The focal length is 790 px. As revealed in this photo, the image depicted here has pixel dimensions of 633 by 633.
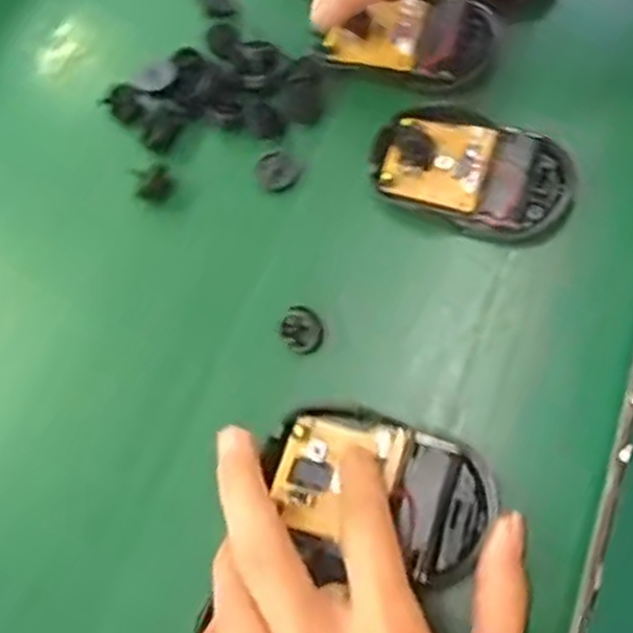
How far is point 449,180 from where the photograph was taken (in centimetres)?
36.8

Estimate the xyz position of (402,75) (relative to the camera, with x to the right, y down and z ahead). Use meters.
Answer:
(0.044, -0.124, 0.392)

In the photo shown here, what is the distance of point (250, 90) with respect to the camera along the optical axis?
1.321 feet

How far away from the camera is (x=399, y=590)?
0.287 metres

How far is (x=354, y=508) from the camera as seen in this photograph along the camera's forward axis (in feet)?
0.988

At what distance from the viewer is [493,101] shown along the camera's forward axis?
21.36 inches

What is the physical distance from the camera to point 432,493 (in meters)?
0.332

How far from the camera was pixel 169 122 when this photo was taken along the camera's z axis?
404 mm

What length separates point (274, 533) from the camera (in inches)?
11.51

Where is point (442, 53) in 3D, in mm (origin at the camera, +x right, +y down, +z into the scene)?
(63, -132, 377)

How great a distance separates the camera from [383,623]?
0.278 metres

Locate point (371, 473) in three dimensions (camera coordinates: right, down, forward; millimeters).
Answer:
(24, 58, 320)

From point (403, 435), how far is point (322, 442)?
0.111ft
